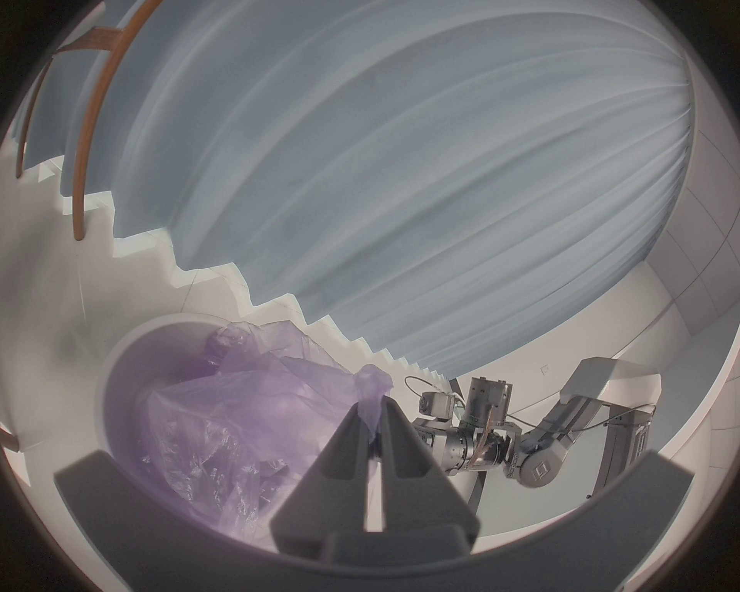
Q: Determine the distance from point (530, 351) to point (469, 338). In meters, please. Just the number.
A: 1.113
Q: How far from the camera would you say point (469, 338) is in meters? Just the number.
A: 1.092
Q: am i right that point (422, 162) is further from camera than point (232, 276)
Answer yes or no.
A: no
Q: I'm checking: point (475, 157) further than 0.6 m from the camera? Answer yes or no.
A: no
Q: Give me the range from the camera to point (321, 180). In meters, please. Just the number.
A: 0.341
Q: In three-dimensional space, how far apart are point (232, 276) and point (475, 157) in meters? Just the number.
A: 0.596
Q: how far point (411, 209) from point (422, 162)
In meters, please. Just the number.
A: 0.139
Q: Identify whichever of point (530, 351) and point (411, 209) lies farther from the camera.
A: point (530, 351)
